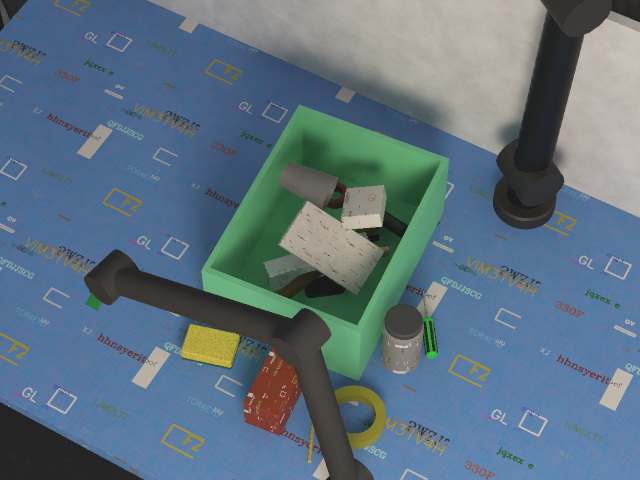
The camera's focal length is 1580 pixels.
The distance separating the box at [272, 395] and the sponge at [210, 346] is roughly 0.17 m.
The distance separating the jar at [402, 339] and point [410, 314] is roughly 0.05 m.
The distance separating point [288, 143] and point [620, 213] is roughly 0.65 m.
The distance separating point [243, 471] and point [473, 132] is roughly 0.82 m.
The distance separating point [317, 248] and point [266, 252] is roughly 0.15 m.
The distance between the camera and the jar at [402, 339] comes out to 2.70 m.
